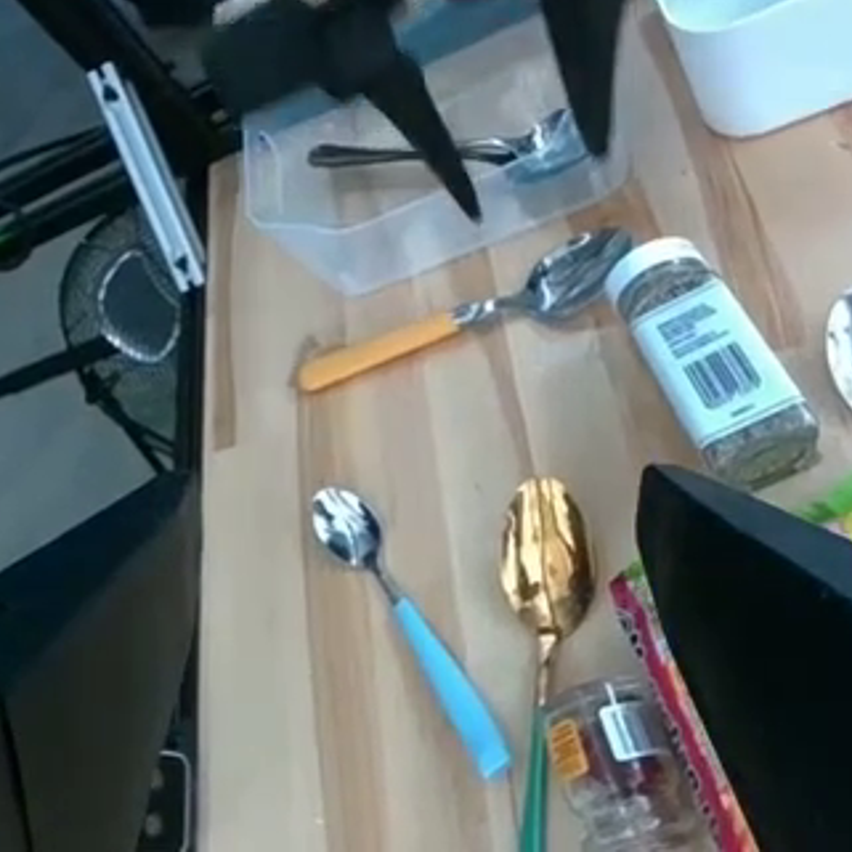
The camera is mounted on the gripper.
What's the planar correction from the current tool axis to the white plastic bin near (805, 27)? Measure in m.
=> 0.184 m right and 0.063 m up
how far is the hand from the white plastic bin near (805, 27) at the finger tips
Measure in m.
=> 0.363 m
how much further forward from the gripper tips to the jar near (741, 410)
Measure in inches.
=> 8.0 in
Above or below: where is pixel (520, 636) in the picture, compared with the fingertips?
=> below
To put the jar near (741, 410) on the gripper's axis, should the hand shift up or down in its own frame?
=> down
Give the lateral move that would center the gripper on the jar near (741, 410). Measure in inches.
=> 5.3 in right
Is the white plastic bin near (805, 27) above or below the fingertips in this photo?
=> above
